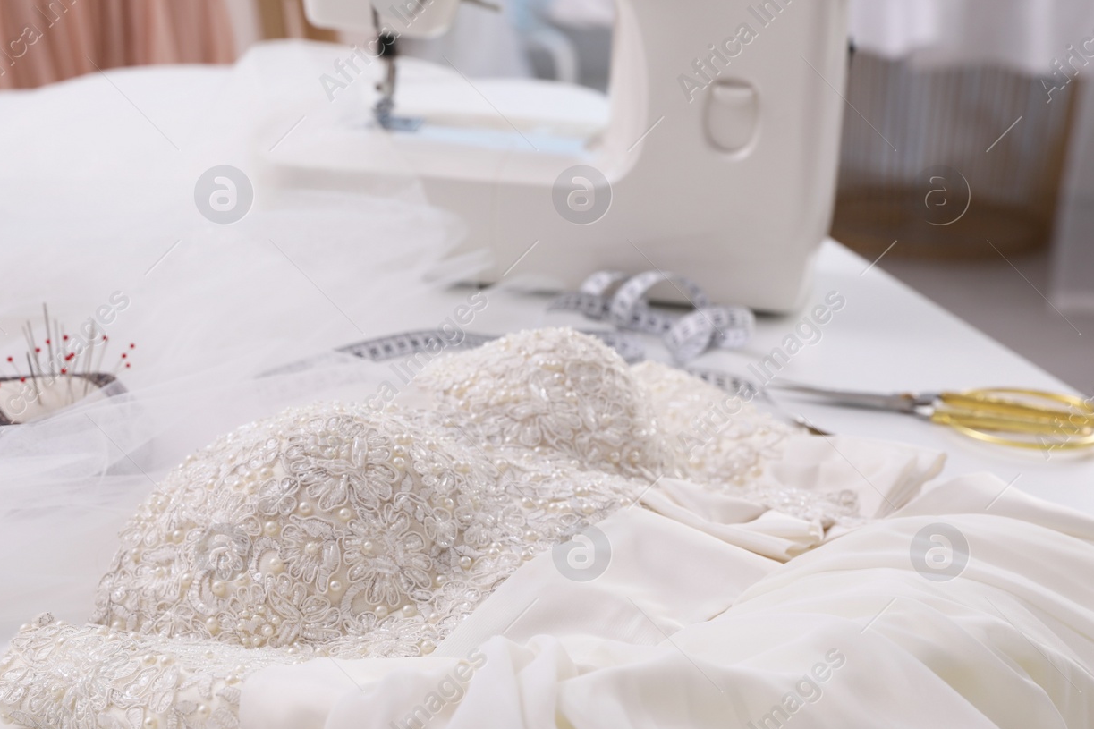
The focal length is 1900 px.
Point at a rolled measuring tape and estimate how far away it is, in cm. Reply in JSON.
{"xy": [653, 321], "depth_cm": 102.2}
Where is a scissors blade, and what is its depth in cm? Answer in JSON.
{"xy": [856, 397], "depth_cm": 91.4}
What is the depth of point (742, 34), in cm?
101.0
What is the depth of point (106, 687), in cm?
65.7
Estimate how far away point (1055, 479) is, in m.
0.85
